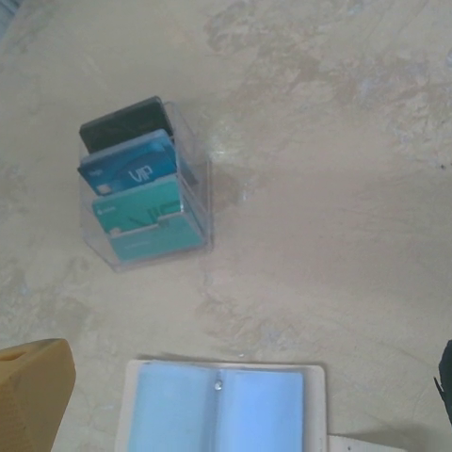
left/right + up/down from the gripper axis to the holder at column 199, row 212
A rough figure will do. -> To line the gripper up with the holder at column 199, row 212 in its own frame, it should move 0.05 meters to the left and 0.06 meters down.
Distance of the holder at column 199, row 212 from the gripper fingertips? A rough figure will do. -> The holder at column 199, row 212 is located 0.23 meters from the end effector's fingertips.
